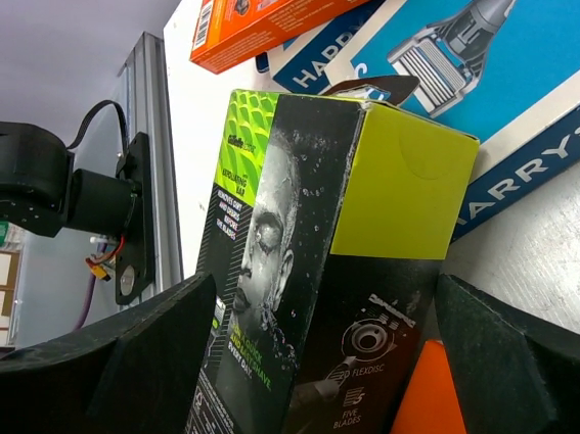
The correct sideways move for the gripper to line up with the orange pack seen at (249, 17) is to the left.
Pushing the box seen at (338, 193) to the orange pack moves it, in depth from the camera, farther
Vertical direction in the photo, the orange pack to the box seen at (338, 193): down.
In the image, the orange pack is, relative to the box seen at (338, 193), on the left.
